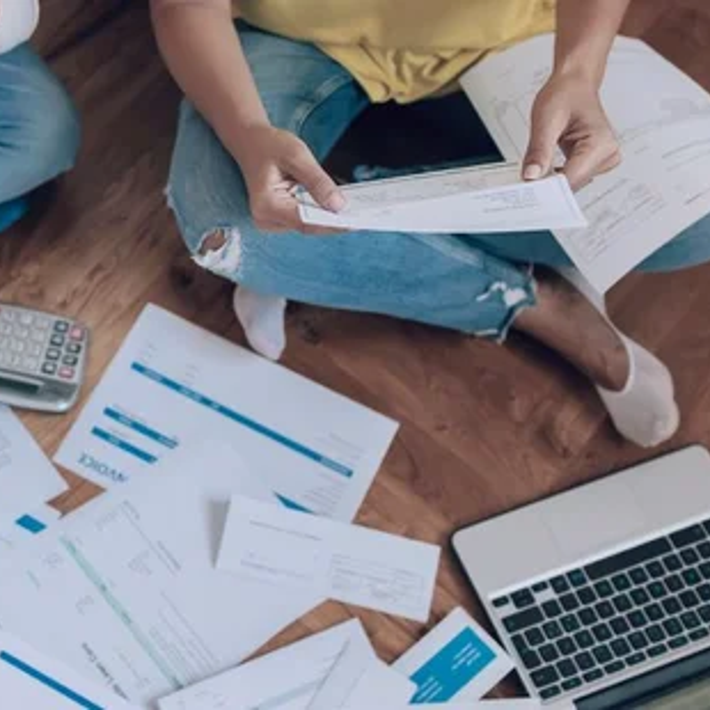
Between the laptop keyboard at (640, 605) and the calculator at (14, 356), the distance is 0.58 meters.
The distance from the camera to the laptop keyboard is 1.61 meters.
The z-distance from the camera to the calculator is 1.69 meters.
